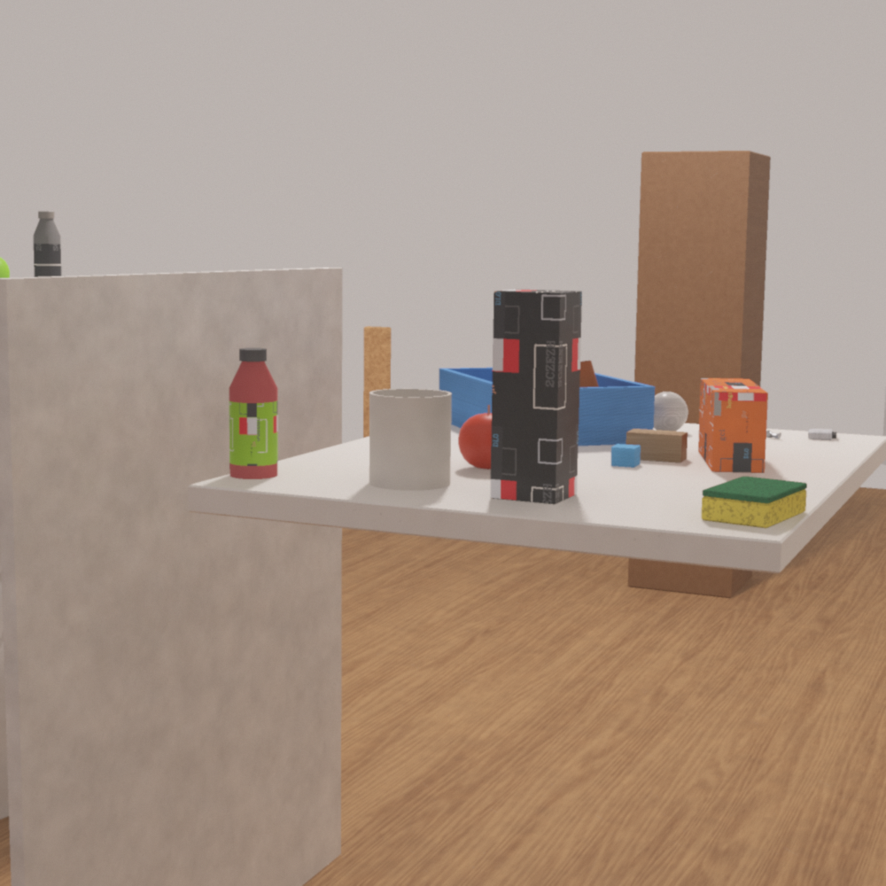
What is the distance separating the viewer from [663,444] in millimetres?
1737

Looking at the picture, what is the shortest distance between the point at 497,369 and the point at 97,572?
2.043ft

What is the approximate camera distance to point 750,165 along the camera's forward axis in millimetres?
4063

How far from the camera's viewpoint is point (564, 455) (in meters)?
1.469

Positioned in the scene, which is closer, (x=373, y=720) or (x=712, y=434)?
(x=712, y=434)

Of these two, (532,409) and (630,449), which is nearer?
(532,409)

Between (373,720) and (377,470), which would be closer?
(377,470)

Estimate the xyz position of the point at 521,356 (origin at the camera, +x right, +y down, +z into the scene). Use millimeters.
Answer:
(79, -87, 1450)

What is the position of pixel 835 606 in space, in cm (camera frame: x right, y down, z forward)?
(112.7, 47.0, 414.9)

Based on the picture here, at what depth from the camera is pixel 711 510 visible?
4.508 ft

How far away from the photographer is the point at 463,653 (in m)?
3.637

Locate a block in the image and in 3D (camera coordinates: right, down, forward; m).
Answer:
[659,445], at (0.261, 0.003, 1.739)

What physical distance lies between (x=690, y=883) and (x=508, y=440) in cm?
119.4

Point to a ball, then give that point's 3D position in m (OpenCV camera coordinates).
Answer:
[669, 412], at (0.309, -0.042, 1.967)

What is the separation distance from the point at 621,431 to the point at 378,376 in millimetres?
3484

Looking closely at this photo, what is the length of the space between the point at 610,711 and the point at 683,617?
0.868 metres

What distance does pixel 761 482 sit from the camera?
1425 millimetres

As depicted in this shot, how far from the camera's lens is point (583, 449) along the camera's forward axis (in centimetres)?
183.3

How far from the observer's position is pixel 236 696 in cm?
210.3
